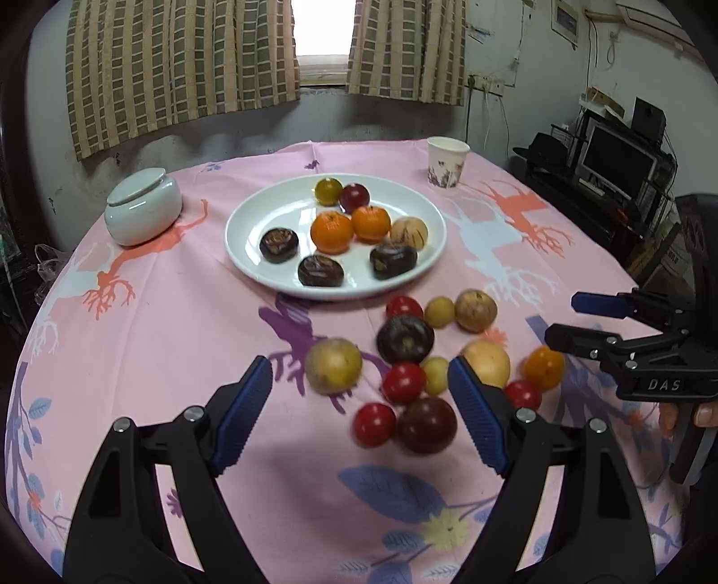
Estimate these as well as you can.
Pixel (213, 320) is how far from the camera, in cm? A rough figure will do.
23

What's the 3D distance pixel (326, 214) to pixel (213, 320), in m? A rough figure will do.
0.16

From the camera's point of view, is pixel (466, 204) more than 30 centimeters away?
yes

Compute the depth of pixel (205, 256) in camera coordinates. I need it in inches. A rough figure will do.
11

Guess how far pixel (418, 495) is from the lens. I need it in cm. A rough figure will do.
14

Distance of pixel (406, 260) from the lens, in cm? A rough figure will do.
26

